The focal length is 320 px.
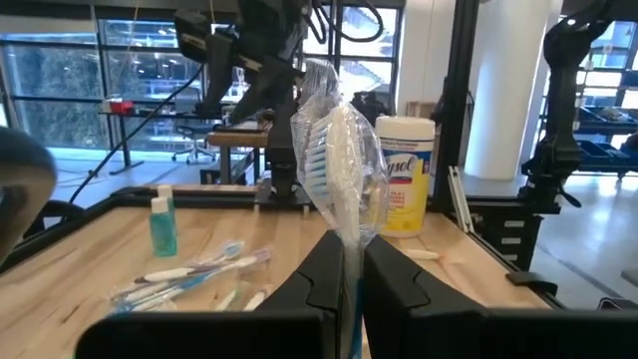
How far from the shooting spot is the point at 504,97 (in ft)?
12.92

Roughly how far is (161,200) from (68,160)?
5264mm

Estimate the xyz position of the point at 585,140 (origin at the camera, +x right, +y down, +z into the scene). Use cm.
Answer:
(340.7, -54.6, 410.8)

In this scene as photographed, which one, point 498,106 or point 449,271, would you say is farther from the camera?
point 498,106

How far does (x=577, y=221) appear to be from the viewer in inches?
122.23

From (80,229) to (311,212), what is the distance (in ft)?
1.42

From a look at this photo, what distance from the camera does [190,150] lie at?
465.1 centimetres

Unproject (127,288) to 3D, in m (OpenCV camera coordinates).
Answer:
(-0.241, 0.132, 0.397)

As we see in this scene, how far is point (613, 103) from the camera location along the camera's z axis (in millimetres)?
4155

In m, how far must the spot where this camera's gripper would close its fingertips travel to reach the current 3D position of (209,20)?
0.33

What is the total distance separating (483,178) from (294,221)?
419.1 cm

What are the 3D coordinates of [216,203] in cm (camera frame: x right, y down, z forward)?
(-23.1, 4.7, 71.6)

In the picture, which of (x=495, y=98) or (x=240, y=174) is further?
(x=495, y=98)

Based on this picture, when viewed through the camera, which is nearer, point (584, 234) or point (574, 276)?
point (574, 276)

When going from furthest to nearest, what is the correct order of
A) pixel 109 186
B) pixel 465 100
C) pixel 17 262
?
pixel 109 186 → pixel 465 100 → pixel 17 262

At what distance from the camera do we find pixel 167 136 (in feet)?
15.19

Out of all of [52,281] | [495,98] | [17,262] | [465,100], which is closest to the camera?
[52,281]

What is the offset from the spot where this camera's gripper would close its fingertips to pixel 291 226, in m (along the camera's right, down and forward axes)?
(-0.067, 0.066, 0.514)

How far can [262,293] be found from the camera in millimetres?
402

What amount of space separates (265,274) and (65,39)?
556.9 centimetres

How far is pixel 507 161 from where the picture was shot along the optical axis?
4142mm

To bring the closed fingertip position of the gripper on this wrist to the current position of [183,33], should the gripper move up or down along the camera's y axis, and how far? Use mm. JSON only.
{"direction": "up", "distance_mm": 181}

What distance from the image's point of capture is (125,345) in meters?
0.04

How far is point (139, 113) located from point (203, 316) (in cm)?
498.7

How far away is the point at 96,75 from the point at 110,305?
17.373ft

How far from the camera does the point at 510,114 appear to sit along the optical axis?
3.98m

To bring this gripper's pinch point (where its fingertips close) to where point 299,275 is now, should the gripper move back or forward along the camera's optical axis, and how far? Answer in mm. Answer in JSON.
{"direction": "back", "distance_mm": 38}
